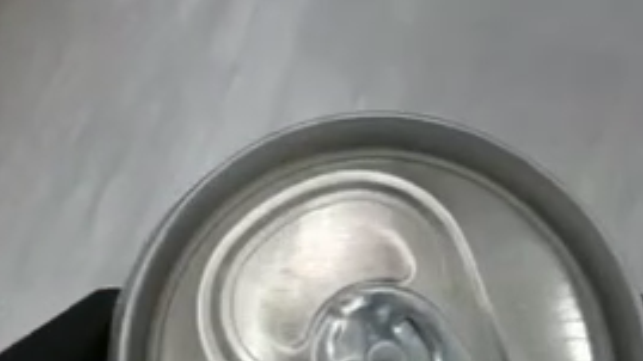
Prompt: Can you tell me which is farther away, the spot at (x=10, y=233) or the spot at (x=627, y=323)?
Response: Checking the spot at (x=10, y=233) against the spot at (x=627, y=323), the farther from the camera turns out to be the spot at (x=10, y=233).

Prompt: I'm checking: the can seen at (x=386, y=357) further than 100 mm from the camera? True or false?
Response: False

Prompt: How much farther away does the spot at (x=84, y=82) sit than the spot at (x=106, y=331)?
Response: How much farther the spot at (x=84, y=82) is than the spot at (x=106, y=331) from the camera: 126 mm.

